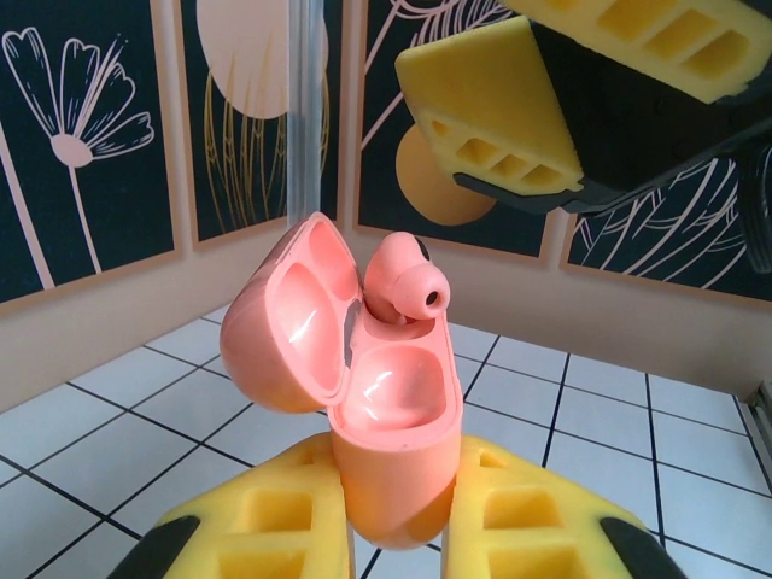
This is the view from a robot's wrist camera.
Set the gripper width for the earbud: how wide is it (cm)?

1.7 cm

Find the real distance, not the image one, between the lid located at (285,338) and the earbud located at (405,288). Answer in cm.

3.8 cm

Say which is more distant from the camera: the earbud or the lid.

the earbud

